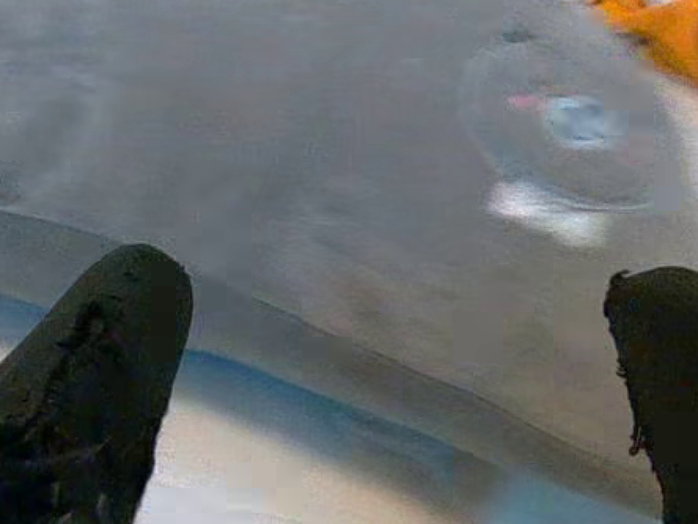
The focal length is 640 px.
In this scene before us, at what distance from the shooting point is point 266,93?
7.74 inches

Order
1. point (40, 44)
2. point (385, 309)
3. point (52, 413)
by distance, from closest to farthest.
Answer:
1. point (52, 413)
2. point (385, 309)
3. point (40, 44)

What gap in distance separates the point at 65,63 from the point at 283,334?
116mm

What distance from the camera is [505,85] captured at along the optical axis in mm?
204

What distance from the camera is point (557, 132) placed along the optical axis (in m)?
0.196

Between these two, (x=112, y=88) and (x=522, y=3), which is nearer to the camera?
(x=112, y=88)

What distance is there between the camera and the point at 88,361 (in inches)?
2.74

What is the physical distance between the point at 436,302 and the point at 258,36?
0.107m

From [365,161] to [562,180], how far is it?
0.058 m

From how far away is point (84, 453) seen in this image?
2.57 inches

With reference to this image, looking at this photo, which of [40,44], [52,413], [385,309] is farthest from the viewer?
[40,44]

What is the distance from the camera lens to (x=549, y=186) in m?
0.183

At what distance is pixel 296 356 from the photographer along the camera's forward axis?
0.666 feet

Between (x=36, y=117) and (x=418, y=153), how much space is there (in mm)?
126

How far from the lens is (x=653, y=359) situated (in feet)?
0.297

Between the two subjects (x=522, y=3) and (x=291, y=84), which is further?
(x=522, y=3)

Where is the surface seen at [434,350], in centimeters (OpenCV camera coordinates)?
(2.3, 2.4, 17.4)

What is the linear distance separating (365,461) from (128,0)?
0.644 feet

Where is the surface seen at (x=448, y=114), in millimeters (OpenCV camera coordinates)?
(30, -45, 193)

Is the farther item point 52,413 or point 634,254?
point 634,254

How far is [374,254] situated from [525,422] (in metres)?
0.060

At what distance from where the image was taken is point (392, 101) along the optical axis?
0.638 feet

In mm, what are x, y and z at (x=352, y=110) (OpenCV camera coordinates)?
(1, -46, 192)
